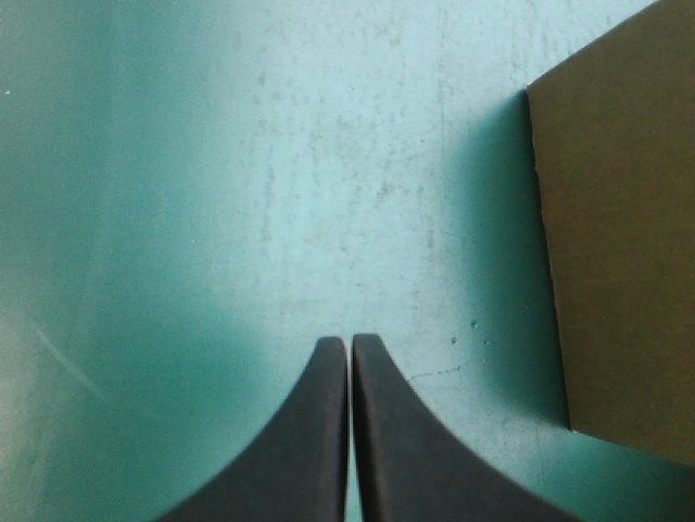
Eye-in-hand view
From the viewpoint of this shot, is the spot at column 234, row 185 under 40 cm away? Return a boolean.
=> True
Which is closer: the spot at column 455, row 482, the spot at column 653, row 364?
=> The spot at column 455, row 482.
Is the spot at column 188, row 221 more than 36 cm from where the picture was taken? Return a boolean.
=> False
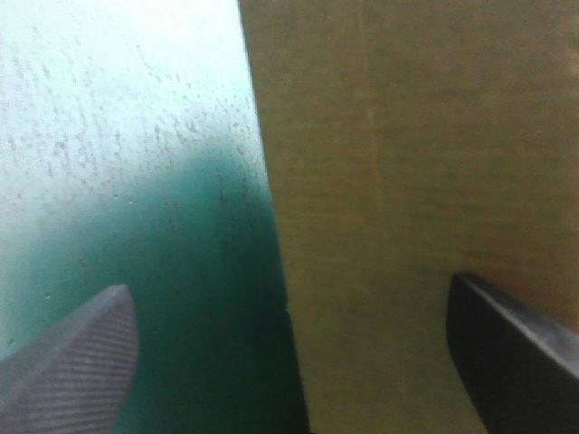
From the viewpoint of this shot, is the spot at column 204, row 162 under 20 cm away? Return a boolean.
=> False
Which is closer: the spot at column 120, row 214, the spot at column 162, row 105?
=> The spot at column 120, row 214.
Is the spot at column 149, row 162 more than 20 cm from where the picture was taken? Return a boolean.
=> True
